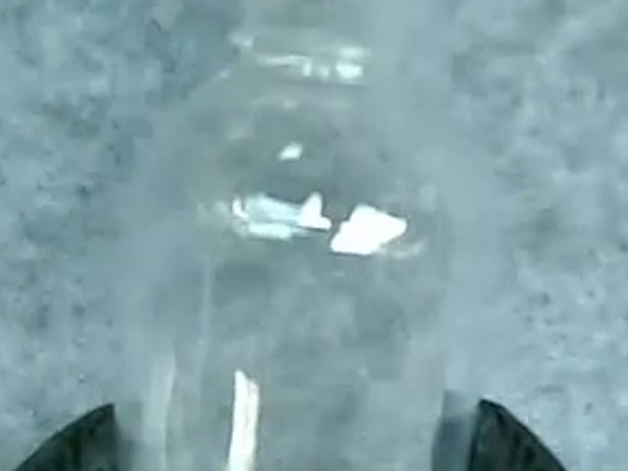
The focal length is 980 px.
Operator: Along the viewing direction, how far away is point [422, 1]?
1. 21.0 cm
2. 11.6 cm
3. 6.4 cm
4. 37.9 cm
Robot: 2
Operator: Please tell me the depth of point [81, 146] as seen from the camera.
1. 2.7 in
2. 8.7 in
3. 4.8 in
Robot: 3
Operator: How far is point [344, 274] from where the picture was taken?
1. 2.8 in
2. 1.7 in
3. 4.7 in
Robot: 3
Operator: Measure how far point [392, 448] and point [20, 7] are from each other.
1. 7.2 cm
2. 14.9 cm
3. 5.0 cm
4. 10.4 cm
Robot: 1
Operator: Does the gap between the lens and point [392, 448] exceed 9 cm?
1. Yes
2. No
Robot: 1
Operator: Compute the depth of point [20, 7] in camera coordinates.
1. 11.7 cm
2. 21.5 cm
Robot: 1
